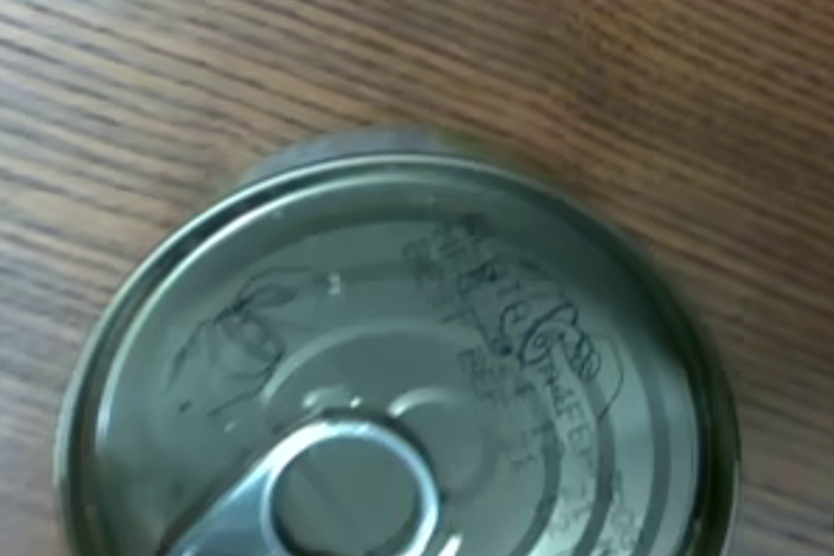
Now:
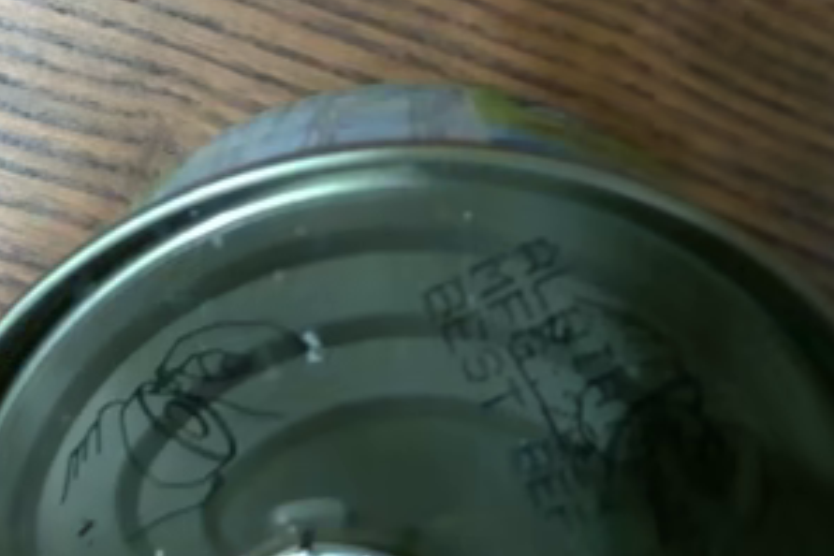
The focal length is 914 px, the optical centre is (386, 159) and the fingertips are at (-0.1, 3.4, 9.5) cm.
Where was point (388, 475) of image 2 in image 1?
[380, 369]
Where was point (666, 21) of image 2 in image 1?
[569, 85]
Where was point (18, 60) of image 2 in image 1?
[120, 107]
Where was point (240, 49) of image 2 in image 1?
[275, 101]
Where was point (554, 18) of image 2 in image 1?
[492, 82]
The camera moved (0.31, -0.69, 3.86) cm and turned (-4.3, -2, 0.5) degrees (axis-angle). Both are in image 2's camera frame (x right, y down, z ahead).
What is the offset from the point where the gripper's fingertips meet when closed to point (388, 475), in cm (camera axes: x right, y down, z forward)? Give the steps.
Match in image 1: (380, 369)
Lens distortion: small
Without the rotation = (380, 369) rotated by (4.3, 2, -0.5) degrees = (413, 298)
Shift in y = 298 - 475 = -177 px
Pixels from centre = 298 - 159 = 139 px
Depth = (focal length × move down - pixels from centre × move ahead) / shift = (914 × (-0.69) - 139 × 3.86) / (-177) = (-630.66 - 536.54) / (-177) = -1167.2 / (-177) = 6.6 cm
Right of the camera = (x - centre x) × depth / focal length = (388 - 386) × 6.6 / 914 = 0.0 cm
Down from the camera = (y - centre y) × depth / focal length = (475 - 159) × 6.6 / 914 = 2.3 cm
From the fingertips = (right, down, depth) - fingertips = (0.0, 2.3, 6.6) - (-0.1, 3.4, 9.5) = (0.1, -1.1, -2.9) cm
Between the fingers? no
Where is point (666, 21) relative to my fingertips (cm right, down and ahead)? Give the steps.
Match in image 1: (569, 85)
Lens distortion: small
Without the rotation = (569, 85) rotated by (4.3, 2, -0.5) degrees = (603, 13)
Shift in x = 603 - 666 = -63 px
Pixels from centre = 603 - 386 = 217 px
Depth = (focal length × move right - pixels from centre × move ahead) / shift = (914 × 0.31 - 217 × 3.86) / (-63) = (283.34 - 837.62) / (-63) = -554.28 / (-63) = 8.8 cm
Right of the camera = (x - centre x) × depth / focal length = (666 - 386) × 8.8 / 914 = 2.7 cm
Down from the camera = (y - centre y) × depth / focal length = (21 - 159) × 8.8 / 914 = -1.3 cm
From the fingertips = (right, down, depth) - fingertips = (2.7, -1.3, 8.8) - (-0.1, 3.4, 9.5) = (2.8, -4.7, -0.7) cm
Between the fingers? no
